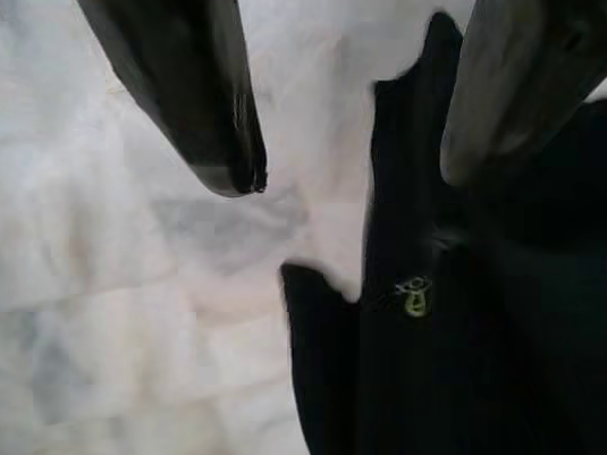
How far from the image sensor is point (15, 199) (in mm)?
781

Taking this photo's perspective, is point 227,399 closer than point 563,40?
No

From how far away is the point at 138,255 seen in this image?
803mm

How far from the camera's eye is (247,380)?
887 millimetres

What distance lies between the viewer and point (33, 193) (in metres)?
0.776

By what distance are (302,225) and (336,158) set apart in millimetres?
129

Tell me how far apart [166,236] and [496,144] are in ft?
2.503

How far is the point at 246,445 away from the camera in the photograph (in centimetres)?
94.0

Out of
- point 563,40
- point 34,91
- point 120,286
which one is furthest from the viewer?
point 120,286

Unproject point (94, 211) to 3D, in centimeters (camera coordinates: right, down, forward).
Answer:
(-35.1, -2.7, 78.0)

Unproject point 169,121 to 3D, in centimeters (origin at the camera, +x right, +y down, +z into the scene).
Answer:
(-2.1, -1.7, 7.3)

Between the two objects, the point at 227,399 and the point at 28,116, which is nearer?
the point at 28,116

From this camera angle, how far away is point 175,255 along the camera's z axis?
0.802m

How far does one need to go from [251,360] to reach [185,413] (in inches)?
7.12

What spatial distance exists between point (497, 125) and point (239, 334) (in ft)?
2.703

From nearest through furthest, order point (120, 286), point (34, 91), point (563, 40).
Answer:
1. point (563, 40)
2. point (34, 91)
3. point (120, 286)

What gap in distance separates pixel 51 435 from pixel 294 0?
3.020 feet

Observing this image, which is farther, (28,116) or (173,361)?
(173,361)

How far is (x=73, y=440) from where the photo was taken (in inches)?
36.22

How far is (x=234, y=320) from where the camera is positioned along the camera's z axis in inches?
33.26

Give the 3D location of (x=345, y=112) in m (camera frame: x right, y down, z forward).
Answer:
(0.067, -0.179, 0.707)

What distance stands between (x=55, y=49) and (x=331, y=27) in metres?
0.405

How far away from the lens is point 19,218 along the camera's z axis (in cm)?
79.0
